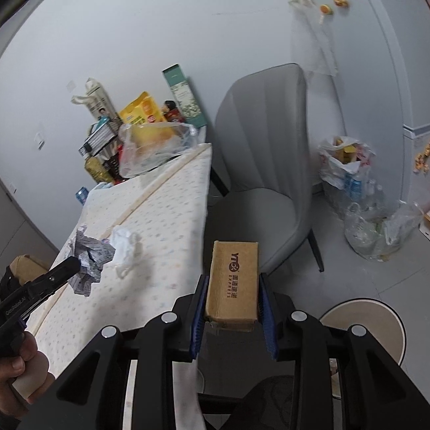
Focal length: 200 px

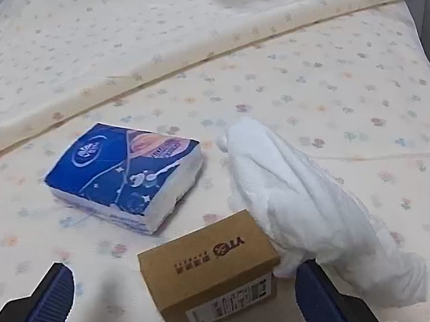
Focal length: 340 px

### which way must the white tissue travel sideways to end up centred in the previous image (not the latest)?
right

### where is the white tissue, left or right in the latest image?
right

